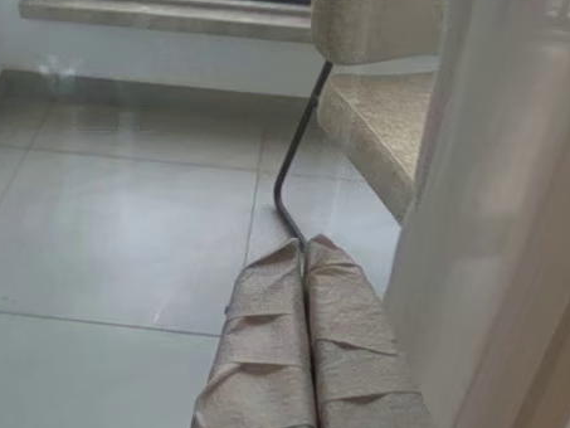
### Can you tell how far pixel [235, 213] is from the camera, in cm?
It's roughly 174.0 cm from the lens.

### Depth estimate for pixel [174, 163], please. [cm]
The depth is 184.4 cm.

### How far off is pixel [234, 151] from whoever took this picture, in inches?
Depth: 74.5 in.

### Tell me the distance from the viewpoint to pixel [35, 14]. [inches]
75.6 in or so.

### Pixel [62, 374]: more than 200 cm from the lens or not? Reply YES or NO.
NO

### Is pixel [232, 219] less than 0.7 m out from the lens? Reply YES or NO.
NO

